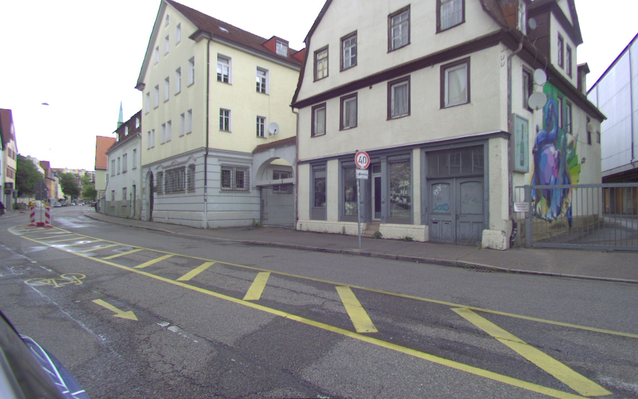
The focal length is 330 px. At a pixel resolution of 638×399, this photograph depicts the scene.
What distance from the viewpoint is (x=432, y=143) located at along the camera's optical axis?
12.2 m

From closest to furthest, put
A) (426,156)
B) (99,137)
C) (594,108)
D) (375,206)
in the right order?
(426,156)
(375,206)
(594,108)
(99,137)

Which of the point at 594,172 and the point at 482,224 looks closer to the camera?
the point at 482,224

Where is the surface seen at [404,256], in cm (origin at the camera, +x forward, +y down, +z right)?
(945, 161, 258)

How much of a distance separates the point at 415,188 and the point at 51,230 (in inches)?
787

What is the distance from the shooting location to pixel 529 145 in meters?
11.6

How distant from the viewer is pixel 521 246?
10.9 m

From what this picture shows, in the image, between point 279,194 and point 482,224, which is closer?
point 482,224

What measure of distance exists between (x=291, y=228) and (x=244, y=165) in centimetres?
504

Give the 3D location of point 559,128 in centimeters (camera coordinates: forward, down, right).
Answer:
(1471, -303, 1088)

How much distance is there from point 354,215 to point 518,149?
686 centimetres

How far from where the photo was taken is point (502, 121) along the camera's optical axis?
10.6m

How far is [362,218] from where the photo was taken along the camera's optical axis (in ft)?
47.7

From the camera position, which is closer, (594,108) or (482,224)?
(482,224)

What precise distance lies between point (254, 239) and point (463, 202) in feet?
27.7

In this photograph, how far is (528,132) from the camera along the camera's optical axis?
11.5 metres

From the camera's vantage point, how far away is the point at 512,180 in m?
10.8

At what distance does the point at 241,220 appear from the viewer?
20.4m

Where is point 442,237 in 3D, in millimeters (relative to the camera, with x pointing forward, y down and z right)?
(12153, 1387, 4706)

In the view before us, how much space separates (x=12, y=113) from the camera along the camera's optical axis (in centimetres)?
4825

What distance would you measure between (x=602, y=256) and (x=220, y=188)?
17.3 meters

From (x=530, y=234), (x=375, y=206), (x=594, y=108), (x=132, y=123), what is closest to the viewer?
(x=530, y=234)

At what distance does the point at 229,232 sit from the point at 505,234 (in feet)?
41.8
